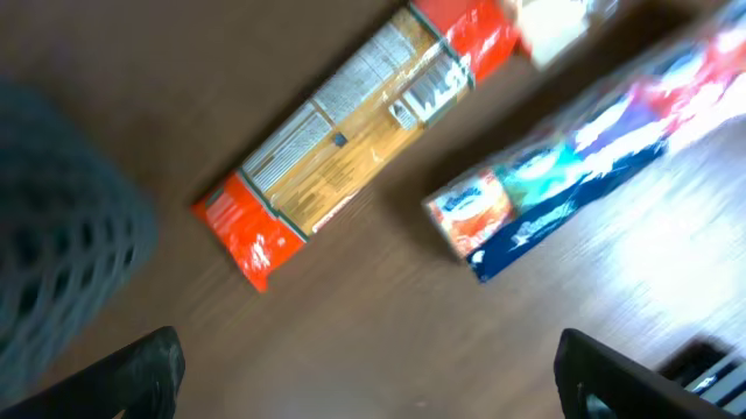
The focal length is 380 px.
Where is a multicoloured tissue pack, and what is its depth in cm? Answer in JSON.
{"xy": [631, 122], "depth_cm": 24.7}
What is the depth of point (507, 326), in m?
0.332
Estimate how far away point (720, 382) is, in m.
0.315
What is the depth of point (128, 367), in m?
0.074
